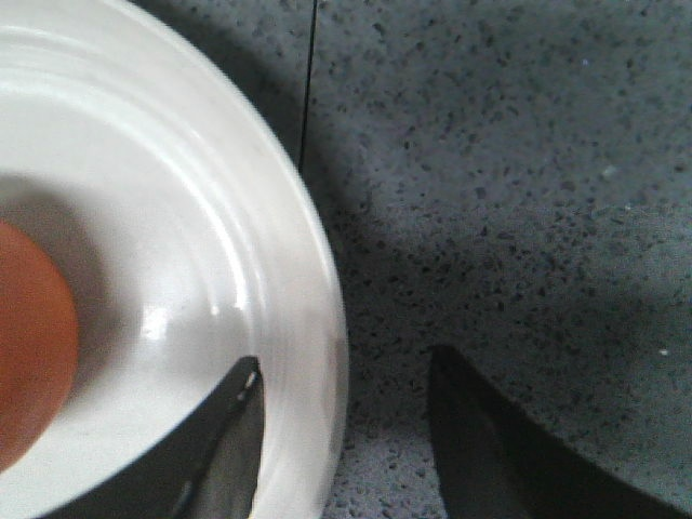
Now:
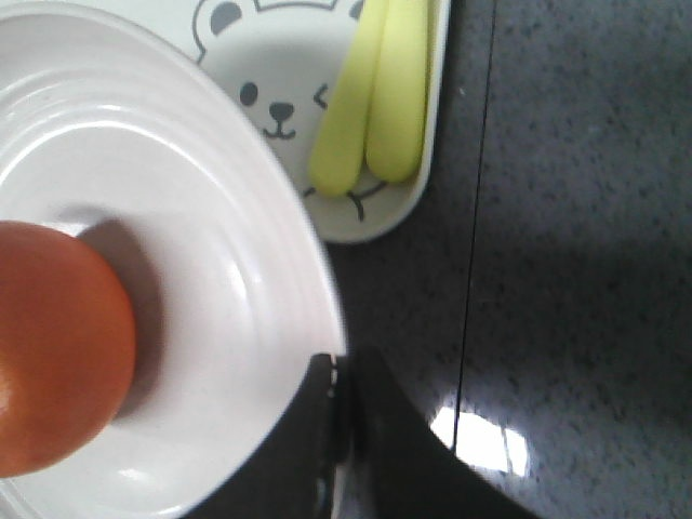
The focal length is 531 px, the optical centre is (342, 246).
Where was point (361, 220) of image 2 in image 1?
out of view
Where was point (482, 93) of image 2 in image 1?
out of view
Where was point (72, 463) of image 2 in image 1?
out of view
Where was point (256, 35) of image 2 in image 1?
out of view
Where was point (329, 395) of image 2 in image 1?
on the gripper
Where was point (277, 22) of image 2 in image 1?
out of view
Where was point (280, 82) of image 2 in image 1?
out of view
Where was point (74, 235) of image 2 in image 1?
out of view
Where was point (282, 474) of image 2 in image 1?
on the gripper
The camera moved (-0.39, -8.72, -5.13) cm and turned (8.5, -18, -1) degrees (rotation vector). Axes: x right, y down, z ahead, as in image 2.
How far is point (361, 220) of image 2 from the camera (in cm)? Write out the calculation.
Match in image 1: out of view, so can't triangulate
Estimated depth ≈ 21.4 cm
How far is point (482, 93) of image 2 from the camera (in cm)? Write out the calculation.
Match in image 1: out of view, so can't triangulate
Estimated depth ≈ 21.2 cm
